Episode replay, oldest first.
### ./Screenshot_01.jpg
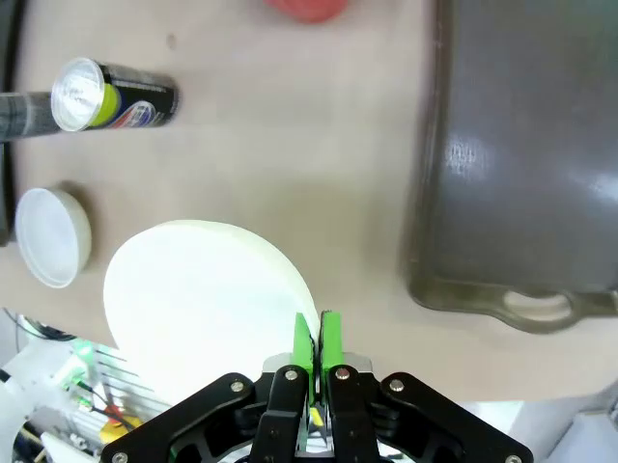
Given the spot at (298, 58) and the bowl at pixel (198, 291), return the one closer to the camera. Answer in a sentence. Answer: Measured from the camera, the closer of the spot at (298, 58) and the bowl at pixel (198, 291) is the bowl at pixel (198, 291).
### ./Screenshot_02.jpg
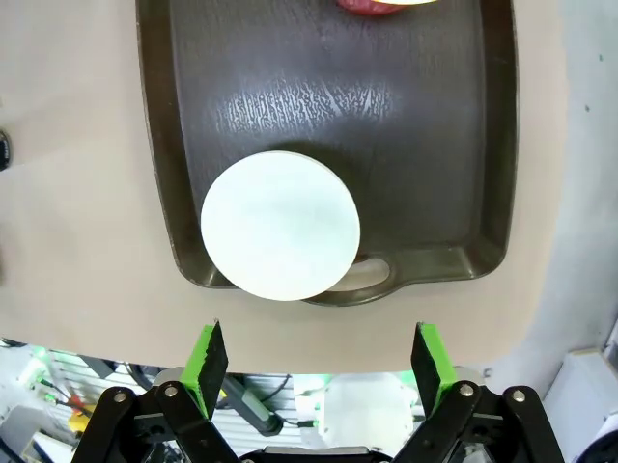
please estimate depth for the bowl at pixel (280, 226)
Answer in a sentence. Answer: From the lens, the bowl at pixel (280, 226) is about 23.7cm away.
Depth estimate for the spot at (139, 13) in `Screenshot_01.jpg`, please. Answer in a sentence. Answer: The camera's distance to the spot at (139, 13) in `Screenshot_01.jpg` comes out to 25.9cm.
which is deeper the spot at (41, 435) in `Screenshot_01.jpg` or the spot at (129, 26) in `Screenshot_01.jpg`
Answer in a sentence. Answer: From the camera's viewpoint, the farther of the spot at (41, 435) in `Screenshot_01.jpg` and the spot at (129, 26) in `Screenshot_01.jpg` is the spot at (41, 435) in `Screenshot_01.jpg`.
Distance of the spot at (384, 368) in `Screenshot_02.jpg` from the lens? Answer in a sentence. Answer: Relative to the camera, the spot at (384, 368) in `Screenshot_02.jpg` sits at a depth of 36.4cm.
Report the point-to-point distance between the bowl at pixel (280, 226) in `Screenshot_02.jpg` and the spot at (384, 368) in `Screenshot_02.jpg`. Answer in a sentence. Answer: From the bowl at pixel (280, 226) in `Screenshot_02.jpg` to the spot at (384, 368) in `Screenshot_02.jpg` it is 22.1cm.
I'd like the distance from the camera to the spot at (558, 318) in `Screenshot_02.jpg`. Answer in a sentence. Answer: The camera sees the spot at (558, 318) in `Screenshot_02.jpg` at a depth of 137.4cm.
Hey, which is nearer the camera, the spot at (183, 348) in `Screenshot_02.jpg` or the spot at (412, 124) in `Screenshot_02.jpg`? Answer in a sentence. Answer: Out of the spot at (183, 348) in `Screenshot_02.jpg` and the spot at (412, 124) in `Screenshot_02.jpg`, closest to the camera is the spot at (412, 124) in `Screenshot_02.jpg`.
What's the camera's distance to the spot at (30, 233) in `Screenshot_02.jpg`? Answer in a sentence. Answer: The depth at the spot at (30, 233) in `Screenshot_02.jpg` is 32.1cm.
